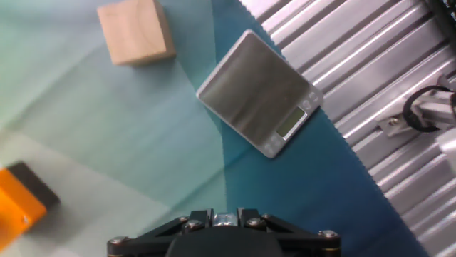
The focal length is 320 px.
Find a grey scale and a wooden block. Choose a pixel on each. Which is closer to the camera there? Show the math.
Grey scale: pixel (260, 93), depth ~ 39.1 cm
Wooden block: pixel (135, 30), depth ~ 33.8 cm
Depths: 33.8 < 39.1
Answer: wooden block
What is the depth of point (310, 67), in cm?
40.5
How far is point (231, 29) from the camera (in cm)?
39.0
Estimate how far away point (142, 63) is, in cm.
39.6
